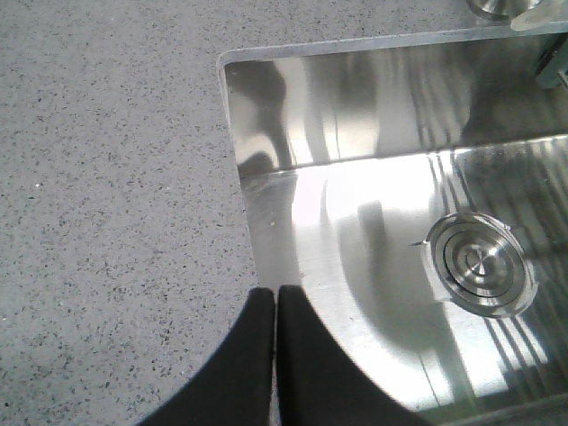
Is the speckled table located at <105, 177> less than 15 centimeters from the camera? Yes or no? No
From the camera, how far is the spot at pixel <391, 42>? Report lengths in cm. Answer in a sentence. The z-distance from the camera to the spot at pixel <391, 42> is 43.1 centimeters.
I want to know how far the spot at pixel <80, 213> is from the camera. Report lengths in cm. Answer in a sentence. In camera coordinates, the spot at pixel <80, 213> has a depth of 31.0 centimeters.
Tell me the distance from the viewpoint to the spot at pixel <505, 411>. Report lengths in cm. Answer in a sentence. The spot at pixel <505, 411> appears at a camera distance of 47.5 centimeters.
